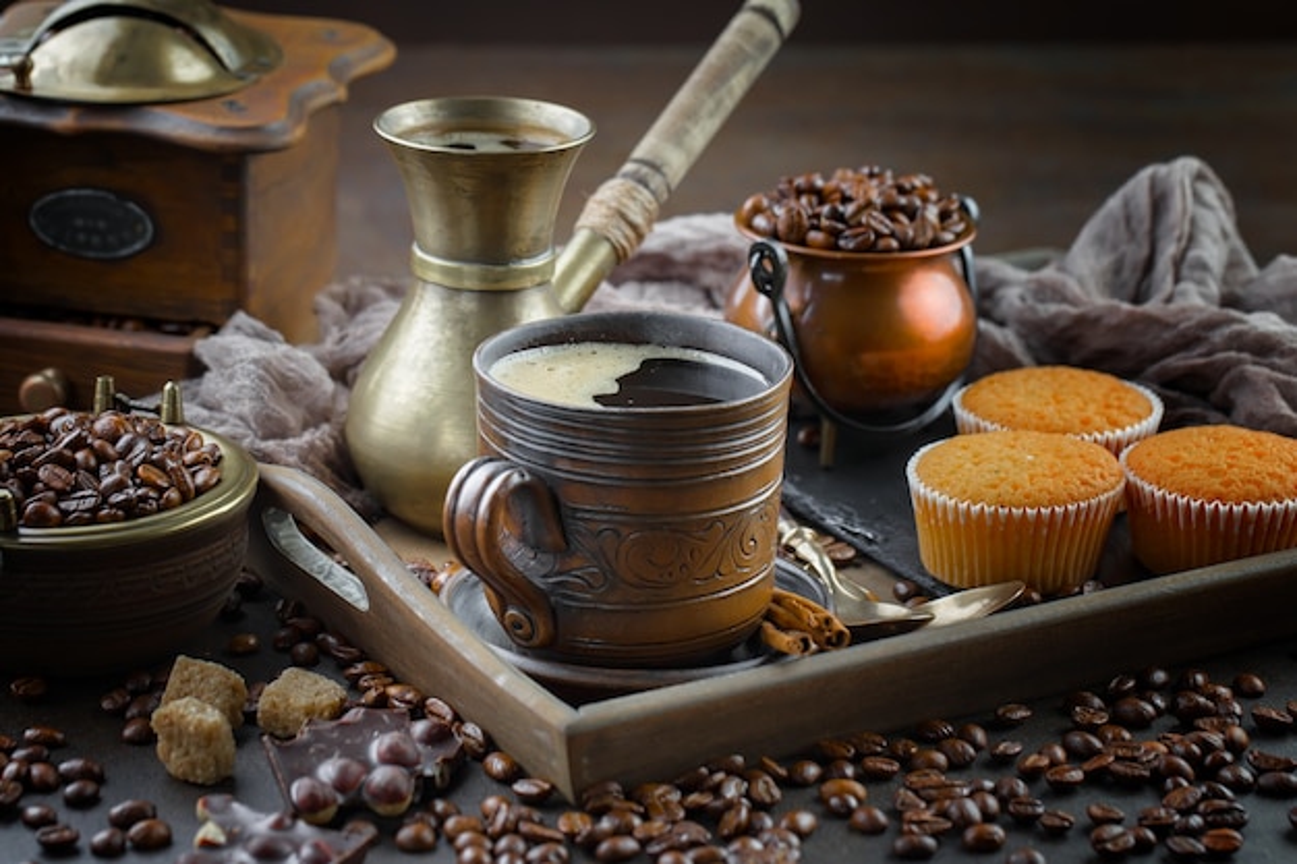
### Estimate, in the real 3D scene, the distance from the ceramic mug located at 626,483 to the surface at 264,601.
roughly 0.156 metres

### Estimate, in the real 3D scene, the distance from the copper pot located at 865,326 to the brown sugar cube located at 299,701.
roughly 0.261 metres

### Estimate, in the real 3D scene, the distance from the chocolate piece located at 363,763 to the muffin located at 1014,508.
roughly 0.229 metres

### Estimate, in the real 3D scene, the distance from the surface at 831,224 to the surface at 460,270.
roughly 0.138 metres

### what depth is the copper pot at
0.928 metres, roughly.

